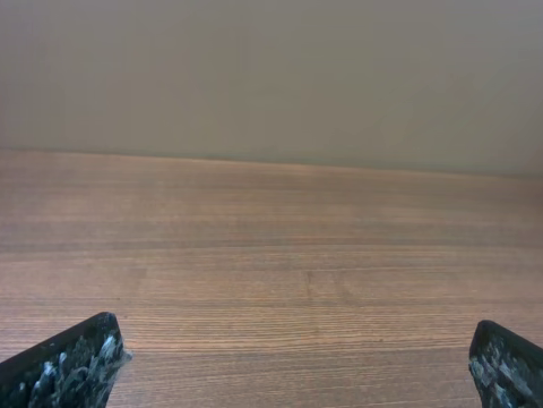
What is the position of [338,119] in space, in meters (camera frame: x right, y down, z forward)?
(0.113, -0.140, 0.605)

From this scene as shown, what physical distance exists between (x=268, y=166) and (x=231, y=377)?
38.9cm

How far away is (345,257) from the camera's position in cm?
41.2

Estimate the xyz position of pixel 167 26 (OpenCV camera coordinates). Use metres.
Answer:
(-0.144, -0.249, 0.527)

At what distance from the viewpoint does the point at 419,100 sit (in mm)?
591

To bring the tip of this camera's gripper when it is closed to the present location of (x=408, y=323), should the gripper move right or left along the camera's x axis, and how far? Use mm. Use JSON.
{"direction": "right", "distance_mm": 121}

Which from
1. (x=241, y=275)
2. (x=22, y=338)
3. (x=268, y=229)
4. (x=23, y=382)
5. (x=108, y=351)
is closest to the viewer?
(x=23, y=382)

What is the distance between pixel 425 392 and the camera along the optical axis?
27.1cm

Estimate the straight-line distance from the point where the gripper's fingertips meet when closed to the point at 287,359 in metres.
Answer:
0.217

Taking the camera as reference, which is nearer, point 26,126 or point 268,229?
point 268,229

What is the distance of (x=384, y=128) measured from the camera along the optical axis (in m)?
0.615

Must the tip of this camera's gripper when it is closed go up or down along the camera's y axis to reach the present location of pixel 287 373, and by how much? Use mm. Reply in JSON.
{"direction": "down", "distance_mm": 97}

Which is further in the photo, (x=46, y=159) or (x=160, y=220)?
(x=46, y=159)

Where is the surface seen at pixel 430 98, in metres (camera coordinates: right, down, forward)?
(0.265, -0.176, 0.591)

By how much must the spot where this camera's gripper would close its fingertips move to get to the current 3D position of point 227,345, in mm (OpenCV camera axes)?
(-42, 81, 207)

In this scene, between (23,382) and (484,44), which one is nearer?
(23,382)

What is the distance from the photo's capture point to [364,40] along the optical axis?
542mm

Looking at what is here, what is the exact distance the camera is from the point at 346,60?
0.557m

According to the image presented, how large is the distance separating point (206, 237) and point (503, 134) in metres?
0.557

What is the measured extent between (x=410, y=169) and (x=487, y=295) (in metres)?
0.329

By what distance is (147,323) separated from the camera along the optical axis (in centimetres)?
31.7

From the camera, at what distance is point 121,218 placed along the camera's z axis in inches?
17.76

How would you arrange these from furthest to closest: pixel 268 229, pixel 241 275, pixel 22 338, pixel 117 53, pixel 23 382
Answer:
pixel 117 53
pixel 268 229
pixel 241 275
pixel 22 338
pixel 23 382

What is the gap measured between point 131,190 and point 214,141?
6.58 inches

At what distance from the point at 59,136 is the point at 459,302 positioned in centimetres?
61.4

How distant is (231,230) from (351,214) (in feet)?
0.544

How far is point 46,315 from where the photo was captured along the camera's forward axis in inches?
12.53
